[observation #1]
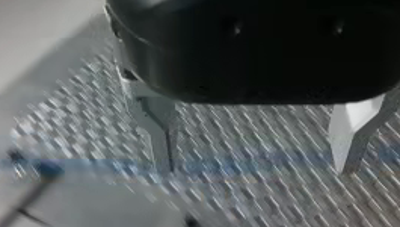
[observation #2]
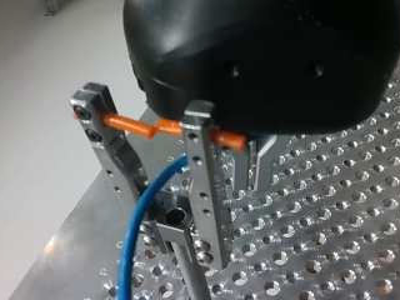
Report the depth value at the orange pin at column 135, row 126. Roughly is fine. 3 inches.
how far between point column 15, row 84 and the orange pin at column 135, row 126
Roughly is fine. 74 inches.
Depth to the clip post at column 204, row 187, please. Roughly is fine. 4 inches.
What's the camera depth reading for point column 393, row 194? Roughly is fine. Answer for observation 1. 14 inches.
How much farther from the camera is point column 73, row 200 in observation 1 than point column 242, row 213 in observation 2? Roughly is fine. 4 inches.
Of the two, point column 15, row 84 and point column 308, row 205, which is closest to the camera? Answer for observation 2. Point column 308, row 205.
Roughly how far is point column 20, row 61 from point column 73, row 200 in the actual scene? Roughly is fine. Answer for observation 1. 57 inches.
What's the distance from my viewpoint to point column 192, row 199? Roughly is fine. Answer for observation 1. 14 inches.
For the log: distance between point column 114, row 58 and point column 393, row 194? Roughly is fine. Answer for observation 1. 12 inches.
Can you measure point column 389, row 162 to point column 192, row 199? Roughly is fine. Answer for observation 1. 7 inches.
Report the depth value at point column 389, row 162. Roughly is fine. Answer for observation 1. 15 inches.
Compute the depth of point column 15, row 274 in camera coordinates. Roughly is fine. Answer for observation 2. 45 inches.
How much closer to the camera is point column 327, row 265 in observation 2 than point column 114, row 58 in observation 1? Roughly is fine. 11 inches.
